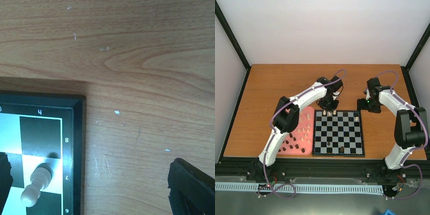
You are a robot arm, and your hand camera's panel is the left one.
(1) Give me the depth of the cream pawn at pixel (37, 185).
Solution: Approximately 13.3 centimetres.
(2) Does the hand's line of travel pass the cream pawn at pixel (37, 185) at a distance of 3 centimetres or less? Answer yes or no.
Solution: No.
